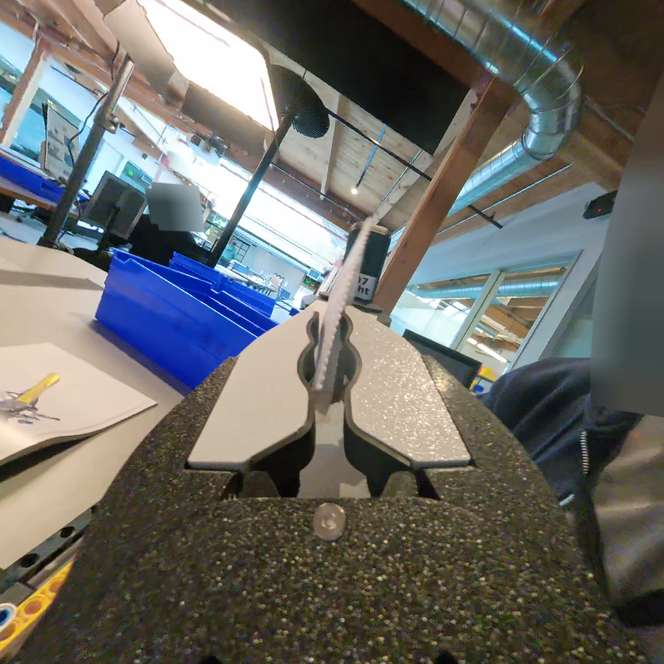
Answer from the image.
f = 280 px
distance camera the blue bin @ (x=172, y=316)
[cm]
35.9 cm, roughly.
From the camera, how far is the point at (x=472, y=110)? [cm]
It's 188.5 cm away.
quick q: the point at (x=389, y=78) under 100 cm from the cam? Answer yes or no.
no
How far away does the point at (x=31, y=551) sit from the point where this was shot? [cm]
12.1 cm or so.
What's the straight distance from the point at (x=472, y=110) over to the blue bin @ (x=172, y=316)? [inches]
About 95.3 in.
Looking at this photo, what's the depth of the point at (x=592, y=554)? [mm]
It's roughly 240 mm from the lens.
